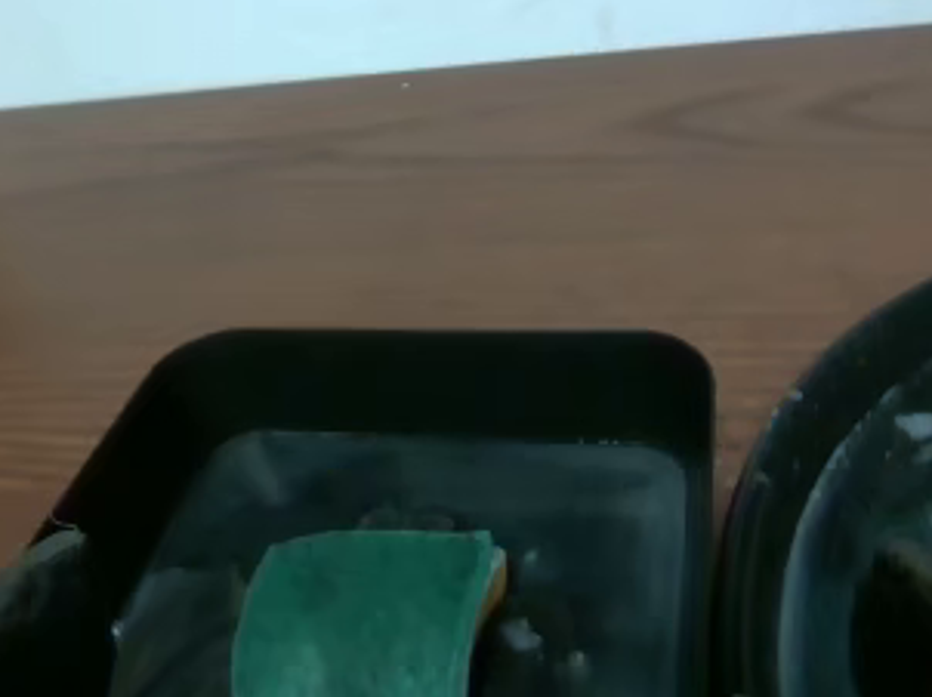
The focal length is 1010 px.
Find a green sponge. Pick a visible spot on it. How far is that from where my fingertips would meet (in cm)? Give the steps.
Where the fingertips would meet: at (473, 590), depth ≈ 9.5 cm
Green sponge: at (368, 602), depth ≈ 25.6 cm
Ahead = object depth − fingertip depth = 25.6 − 9.5 = 16.1 cm
Right of the fingertips ≈ -2.8 cm
Down from the fingertips ≈ 6.0 cm
Total distance = √(ahead² + right² + down²) = √(16.1² + (-2.8)² + 6.0²) = 17.4 cm
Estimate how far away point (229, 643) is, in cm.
29.1
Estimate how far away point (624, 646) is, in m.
0.270
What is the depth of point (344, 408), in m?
0.353
